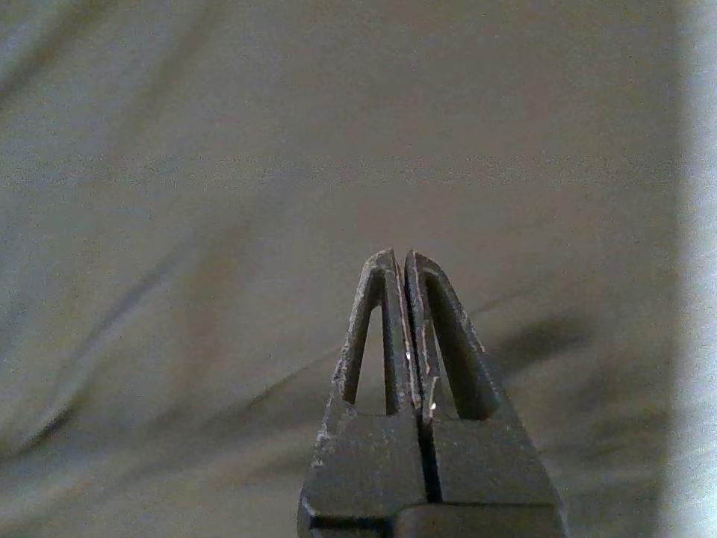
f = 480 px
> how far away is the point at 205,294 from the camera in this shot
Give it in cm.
20.9 cm
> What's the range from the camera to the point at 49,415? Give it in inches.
9.1 in
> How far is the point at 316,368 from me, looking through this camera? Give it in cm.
20.2 cm
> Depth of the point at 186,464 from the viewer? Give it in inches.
8.4 in
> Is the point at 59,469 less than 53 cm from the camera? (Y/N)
Y
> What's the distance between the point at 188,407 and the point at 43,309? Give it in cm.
8.5 cm
